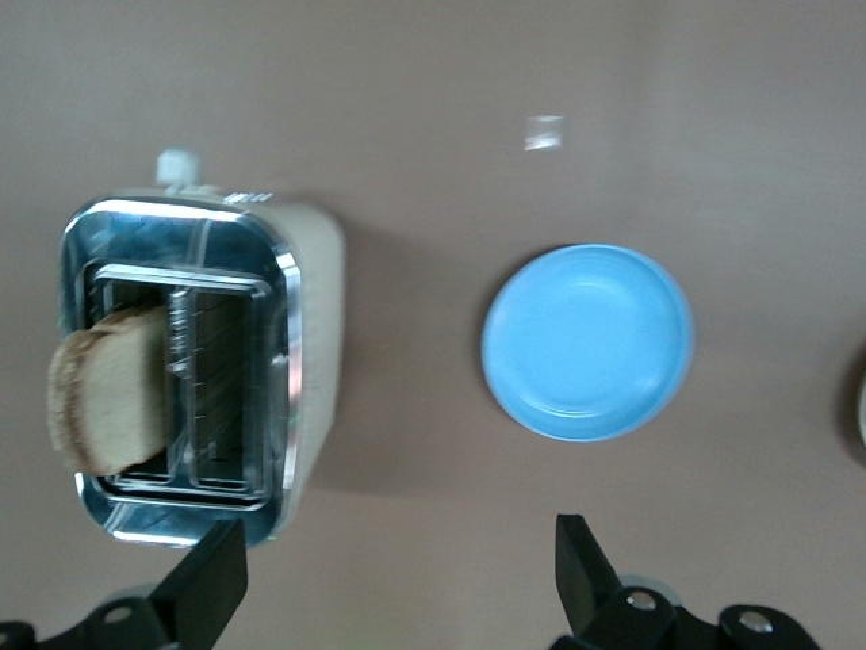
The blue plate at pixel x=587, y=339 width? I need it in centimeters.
20.5 cm
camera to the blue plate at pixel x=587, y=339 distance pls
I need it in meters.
0.522 m
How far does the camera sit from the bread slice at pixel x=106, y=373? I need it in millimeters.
310 mm
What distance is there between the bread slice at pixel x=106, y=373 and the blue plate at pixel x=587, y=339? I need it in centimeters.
40.7 cm
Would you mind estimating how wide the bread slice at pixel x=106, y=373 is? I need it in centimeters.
7.3 cm
